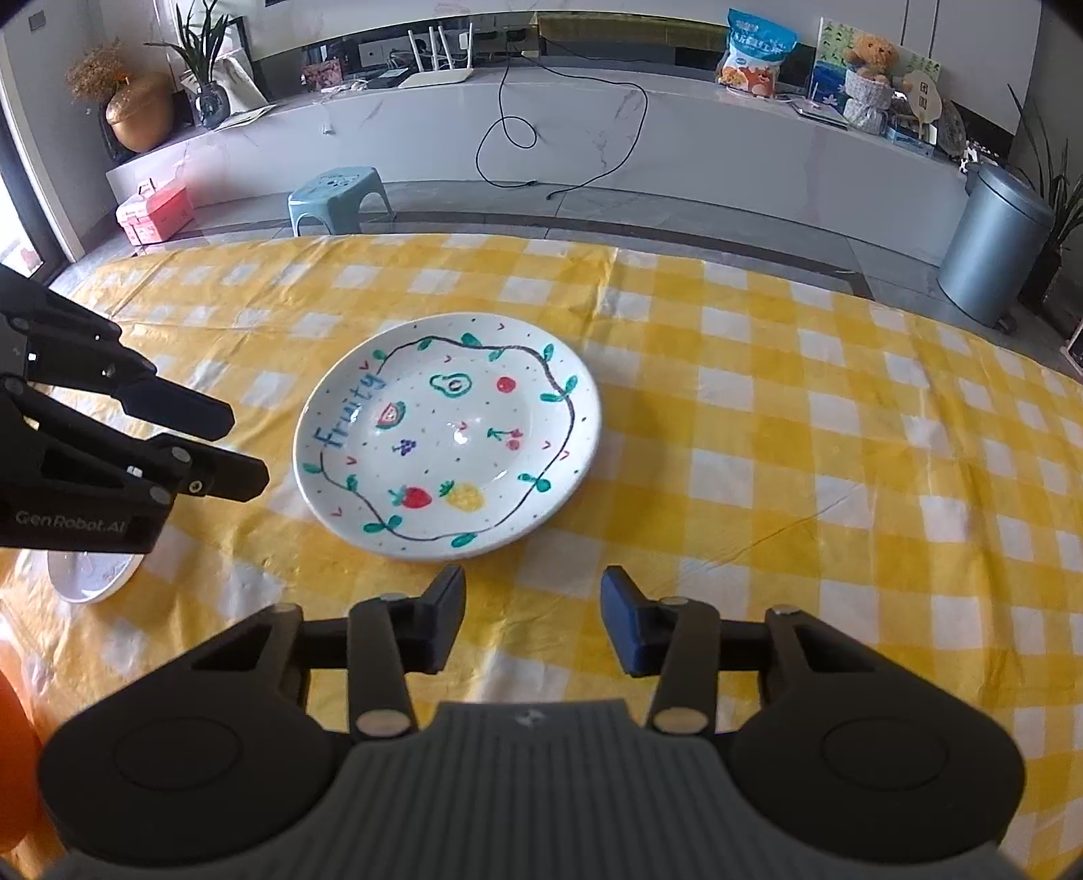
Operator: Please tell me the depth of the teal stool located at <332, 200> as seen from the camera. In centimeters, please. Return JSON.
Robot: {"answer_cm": 103}
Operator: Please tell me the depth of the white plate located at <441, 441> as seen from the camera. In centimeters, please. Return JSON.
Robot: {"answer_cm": 24}
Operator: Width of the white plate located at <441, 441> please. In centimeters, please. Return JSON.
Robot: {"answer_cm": 15}
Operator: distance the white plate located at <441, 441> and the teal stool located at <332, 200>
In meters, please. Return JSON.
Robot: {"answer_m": 1.09}
